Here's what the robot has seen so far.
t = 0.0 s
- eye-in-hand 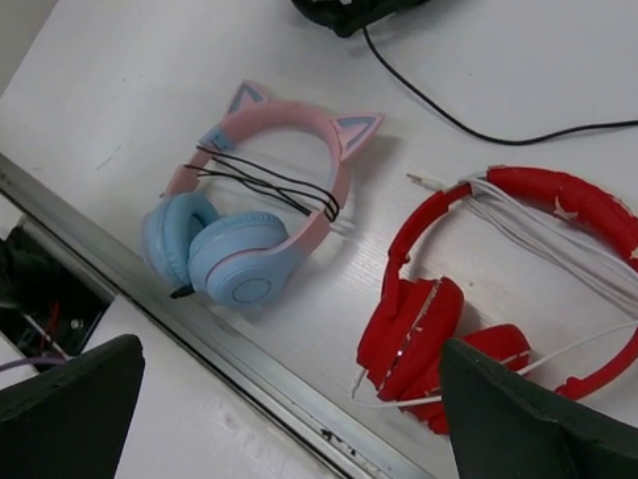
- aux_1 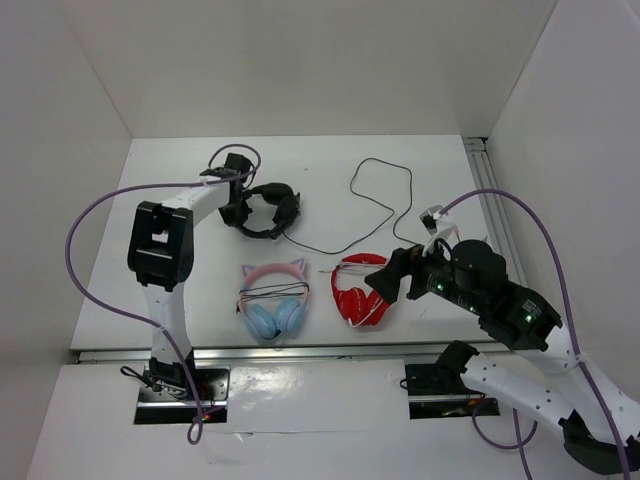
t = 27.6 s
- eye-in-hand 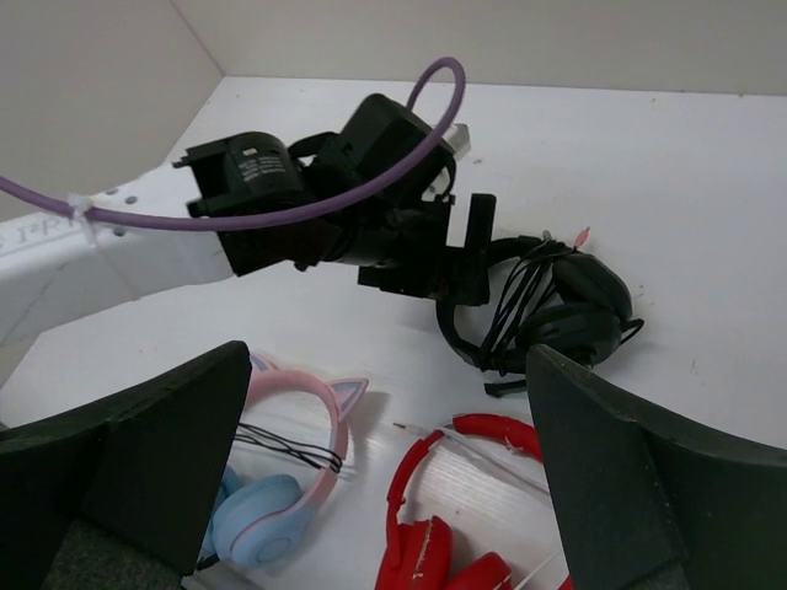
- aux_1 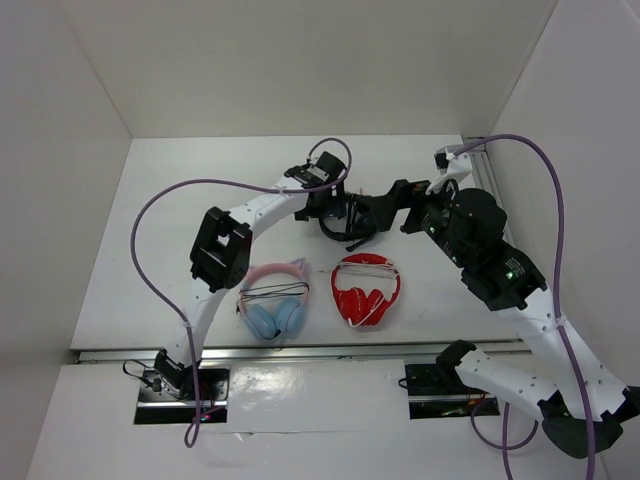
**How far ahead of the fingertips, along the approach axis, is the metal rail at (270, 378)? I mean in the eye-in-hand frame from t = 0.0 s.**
about 142 millimeters

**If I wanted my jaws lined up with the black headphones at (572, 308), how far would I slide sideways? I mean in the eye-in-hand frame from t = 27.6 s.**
153 millimeters to the right

